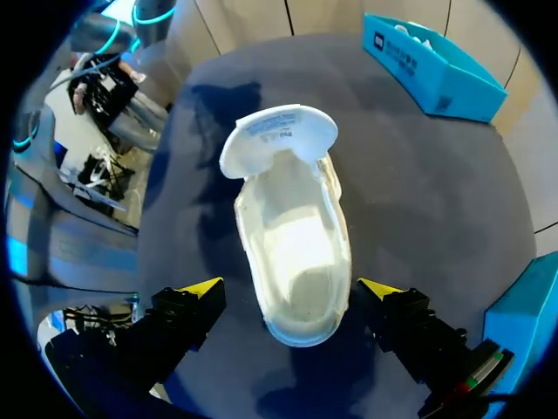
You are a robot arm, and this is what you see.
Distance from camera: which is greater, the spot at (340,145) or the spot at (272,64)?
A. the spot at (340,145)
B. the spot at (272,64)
B. the spot at (272,64)

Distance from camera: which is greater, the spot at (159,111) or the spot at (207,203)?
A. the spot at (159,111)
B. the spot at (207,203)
A. the spot at (159,111)

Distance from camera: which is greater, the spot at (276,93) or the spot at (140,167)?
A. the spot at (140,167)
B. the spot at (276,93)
A. the spot at (140,167)

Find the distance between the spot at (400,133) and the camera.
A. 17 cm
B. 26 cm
B. 26 cm

